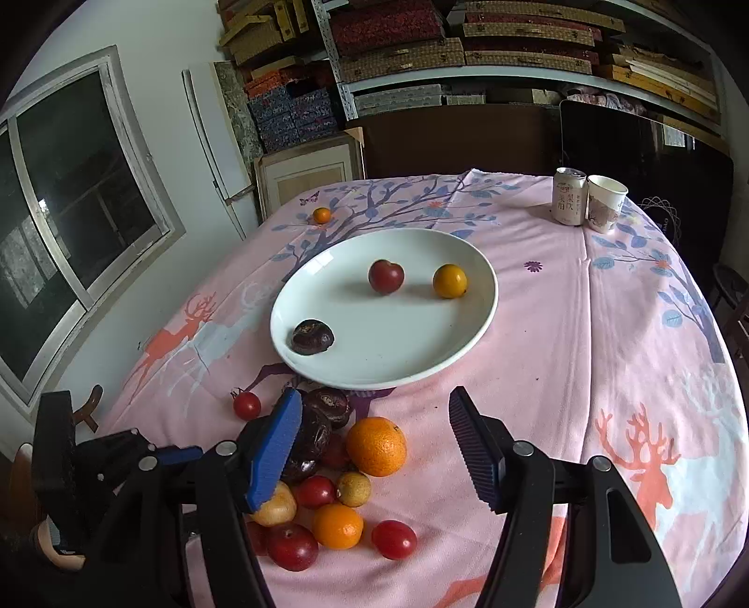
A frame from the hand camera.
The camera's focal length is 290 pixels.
Is it false that the paper cup sits right of the photo's centre?
a: no b: yes
a
If a robot used the paper cup's position as its estimate of where the dark red apple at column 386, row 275 is, which way would that estimate be off in the image, left or right?
a: right b: left
a
